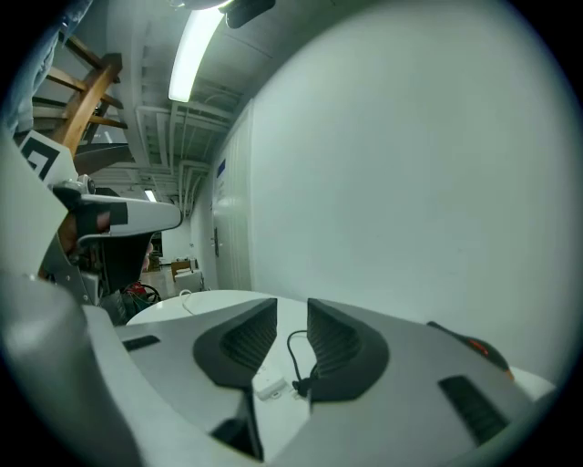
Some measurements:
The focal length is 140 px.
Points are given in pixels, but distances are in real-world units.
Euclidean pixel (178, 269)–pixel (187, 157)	2.82 metres
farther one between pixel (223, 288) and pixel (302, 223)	pixel (223, 288)
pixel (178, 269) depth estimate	2.97 metres
